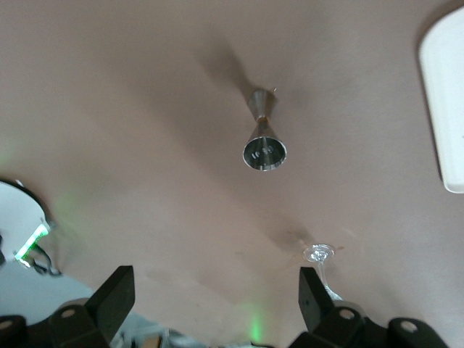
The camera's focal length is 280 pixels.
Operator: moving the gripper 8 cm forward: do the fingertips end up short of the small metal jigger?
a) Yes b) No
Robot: a)
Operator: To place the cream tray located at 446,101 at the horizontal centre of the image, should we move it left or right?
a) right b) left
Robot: b)
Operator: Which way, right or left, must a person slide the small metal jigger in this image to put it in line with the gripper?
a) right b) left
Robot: b)
